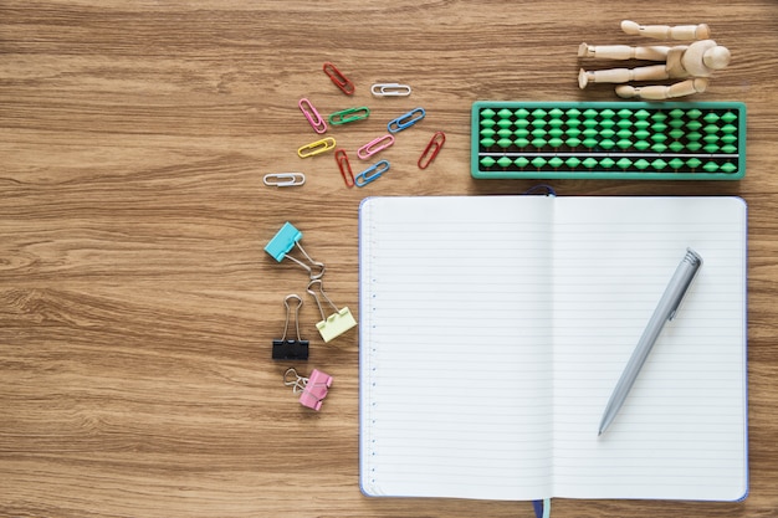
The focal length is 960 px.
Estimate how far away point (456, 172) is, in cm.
68.5
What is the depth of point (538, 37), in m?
0.68
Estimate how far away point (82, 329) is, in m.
0.70
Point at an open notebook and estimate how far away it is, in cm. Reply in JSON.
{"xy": [549, 349], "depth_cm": 67.5}
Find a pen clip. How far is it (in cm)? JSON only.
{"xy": [684, 288], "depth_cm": 66.3}
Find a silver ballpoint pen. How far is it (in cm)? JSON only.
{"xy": [653, 333], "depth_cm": 66.4}
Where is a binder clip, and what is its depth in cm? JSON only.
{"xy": [291, 344], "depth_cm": 68.6}
